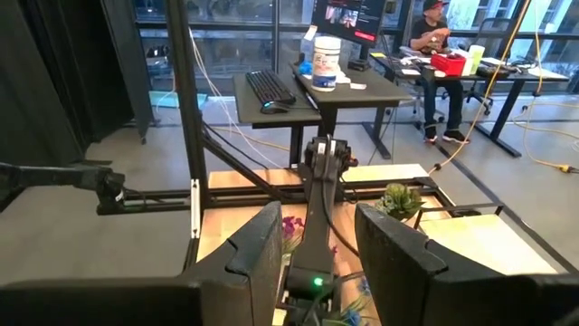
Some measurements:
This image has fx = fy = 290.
In terms of distance to the camera, which is greater: the spot at (557, 33) or the spot at (198, 106)?
(A) the spot at (557, 33) (B) the spot at (198, 106)
=> (A) the spot at (557, 33)
Depth check: which is nearer the camera, the spot at (208, 48) or the spot at (24, 201)?
(A) the spot at (208, 48) (B) the spot at (24, 201)
=> (B) the spot at (24, 201)
How far is the spot at (441, 180) beyond the spot at (116, 259) as seen from the camera?
(A) 0.82m (B) 1.18m
=> (A) 0.82m
If I'm looking through this camera, how far away is the spot at (463, 121)?
(A) 3.22m (B) 1.84m
=> (A) 3.22m
Compute the norm of the vector from the spot at (208, 48) to the spot at (116, 259).
(A) 9.60m (B) 1.36m (C) 5.00m (D) 2.61m
=> (D) 2.61m
How much is the distance from the spot at (198, 106) to the spot at (463, 121)?
(A) 3.28m (B) 6.87m (C) 14.38m
=> (A) 3.28m
